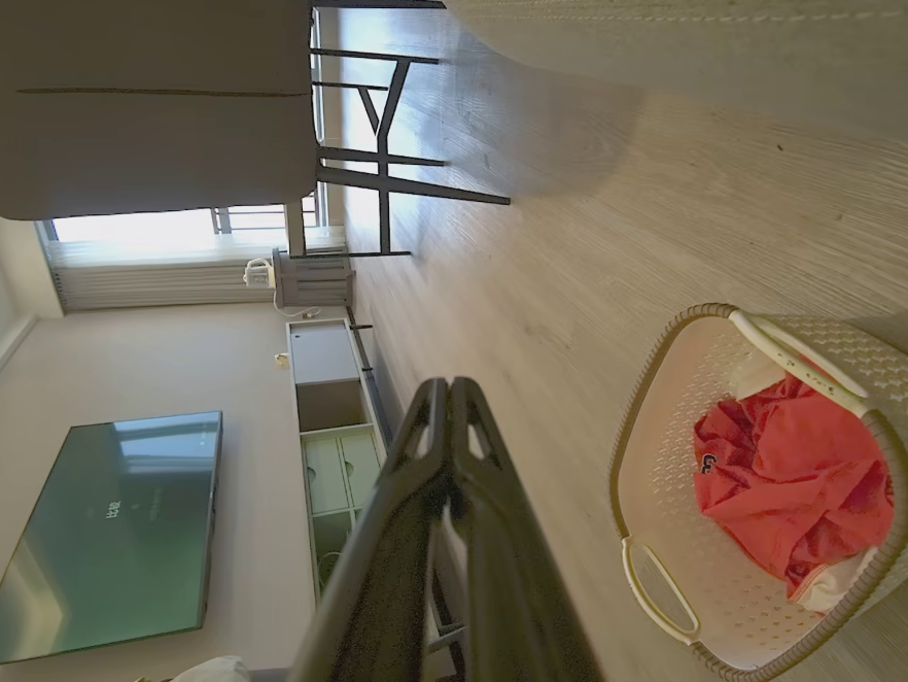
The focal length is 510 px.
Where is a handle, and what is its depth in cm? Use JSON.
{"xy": [773, 340], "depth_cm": 35.6}
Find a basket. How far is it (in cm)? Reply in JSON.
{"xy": [751, 634], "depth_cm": 44.4}
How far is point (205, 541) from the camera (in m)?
1.935
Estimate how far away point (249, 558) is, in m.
1.952
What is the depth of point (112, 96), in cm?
77.2
